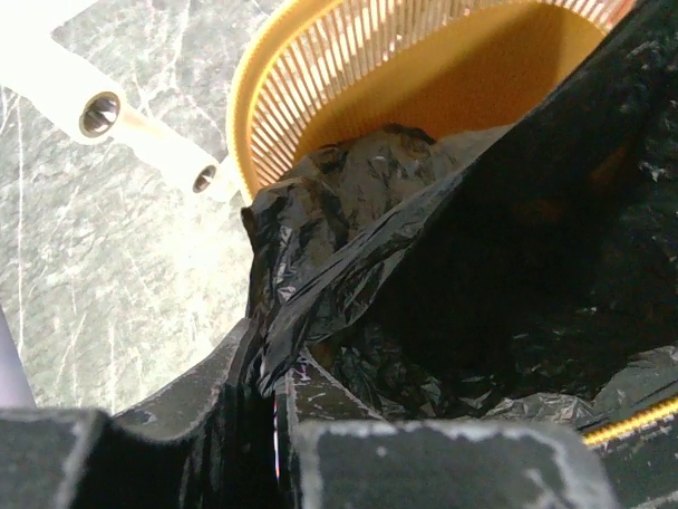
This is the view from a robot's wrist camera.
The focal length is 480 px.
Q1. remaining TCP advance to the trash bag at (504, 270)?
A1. 0.067 metres

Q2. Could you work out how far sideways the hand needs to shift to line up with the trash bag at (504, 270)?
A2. right: 0.112 metres

